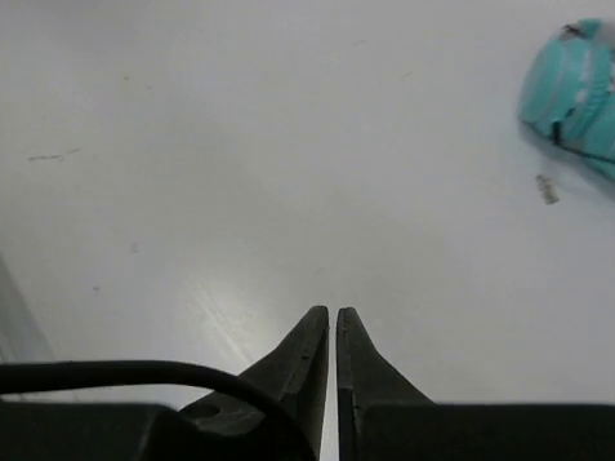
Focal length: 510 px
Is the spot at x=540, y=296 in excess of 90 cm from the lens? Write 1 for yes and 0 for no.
0
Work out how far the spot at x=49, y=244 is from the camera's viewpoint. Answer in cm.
40 cm
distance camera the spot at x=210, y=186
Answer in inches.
17 in
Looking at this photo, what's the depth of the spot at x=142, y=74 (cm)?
50 cm
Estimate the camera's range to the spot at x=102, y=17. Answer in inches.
21 in
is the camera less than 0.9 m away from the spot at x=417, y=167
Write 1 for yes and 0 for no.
1
